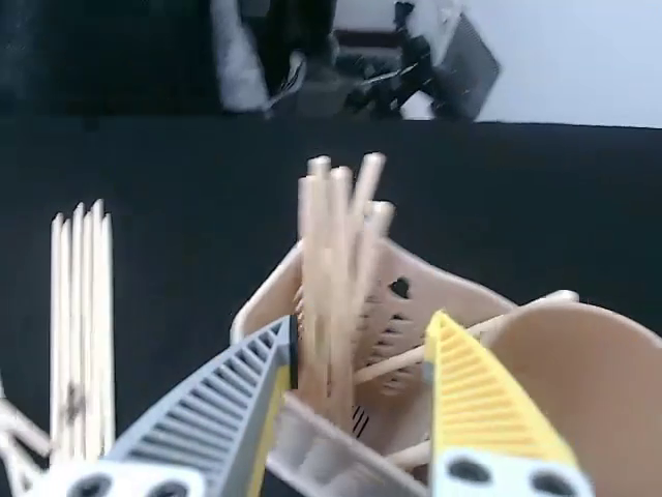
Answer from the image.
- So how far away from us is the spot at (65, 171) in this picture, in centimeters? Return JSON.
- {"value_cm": 35.6}
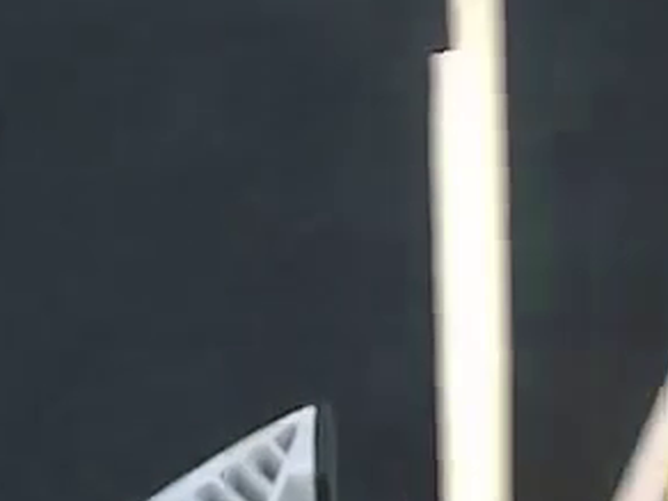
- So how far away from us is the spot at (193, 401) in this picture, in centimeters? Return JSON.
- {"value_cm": 21.9}
